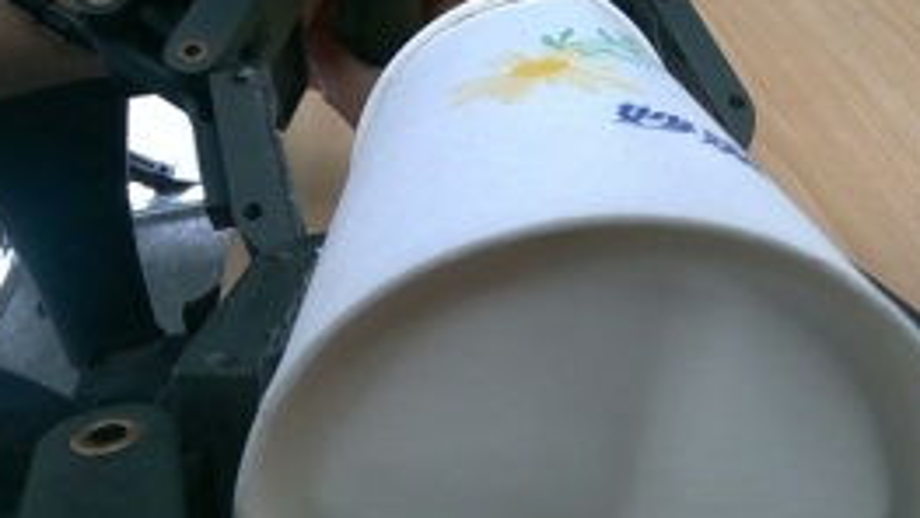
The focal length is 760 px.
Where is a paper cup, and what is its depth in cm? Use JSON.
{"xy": [613, 453], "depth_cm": 6.5}
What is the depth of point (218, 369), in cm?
7.2
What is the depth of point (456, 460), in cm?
6.5
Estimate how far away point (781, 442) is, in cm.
6.5
